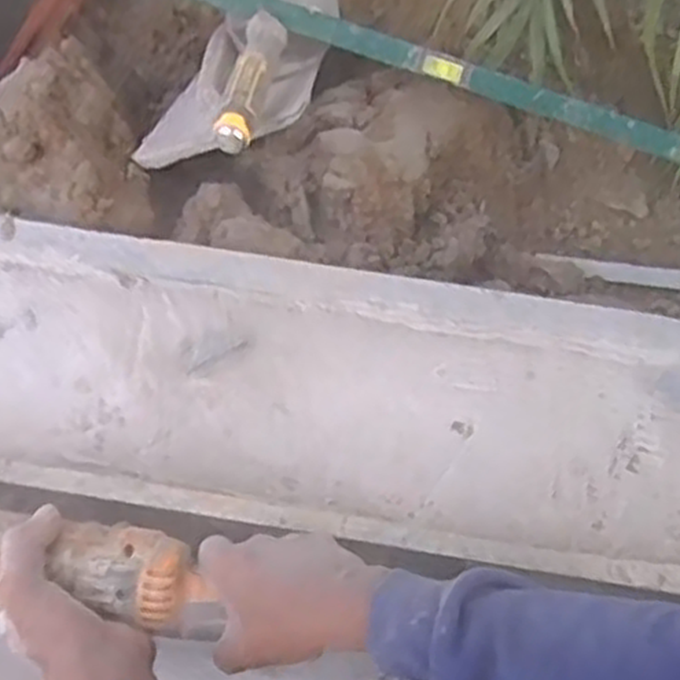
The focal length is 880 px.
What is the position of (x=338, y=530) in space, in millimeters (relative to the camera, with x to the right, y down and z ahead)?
(0, 130, 587)

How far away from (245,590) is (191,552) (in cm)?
7.1

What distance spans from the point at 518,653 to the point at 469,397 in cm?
26.7

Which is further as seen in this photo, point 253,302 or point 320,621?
point 253,302

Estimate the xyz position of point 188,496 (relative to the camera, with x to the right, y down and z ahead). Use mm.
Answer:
(-102, 109, 614)

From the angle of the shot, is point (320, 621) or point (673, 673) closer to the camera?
point (673, 673)

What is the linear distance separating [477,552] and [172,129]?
45.8 centimetres

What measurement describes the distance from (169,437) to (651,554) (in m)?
0.367

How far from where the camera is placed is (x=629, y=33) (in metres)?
0.865

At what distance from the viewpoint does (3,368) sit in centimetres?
71.4

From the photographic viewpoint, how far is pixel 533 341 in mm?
693

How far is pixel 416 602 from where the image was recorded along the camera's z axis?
48.0 cm

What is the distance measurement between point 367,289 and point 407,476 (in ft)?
0.523

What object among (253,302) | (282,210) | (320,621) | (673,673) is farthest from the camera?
(282,210)

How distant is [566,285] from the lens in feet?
2.620

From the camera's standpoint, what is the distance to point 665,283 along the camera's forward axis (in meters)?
0.839

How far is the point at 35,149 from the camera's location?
780mm

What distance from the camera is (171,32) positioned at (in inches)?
43.04

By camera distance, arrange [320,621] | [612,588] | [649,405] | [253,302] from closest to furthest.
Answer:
[320,621], [612,588], [649,405], [253,302]

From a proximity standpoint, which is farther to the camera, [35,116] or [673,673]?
[35,116]

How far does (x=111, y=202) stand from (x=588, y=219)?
0.462 meters

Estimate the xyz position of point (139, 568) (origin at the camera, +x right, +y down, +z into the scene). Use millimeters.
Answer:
(-125, 145, 562)

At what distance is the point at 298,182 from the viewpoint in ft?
2.662
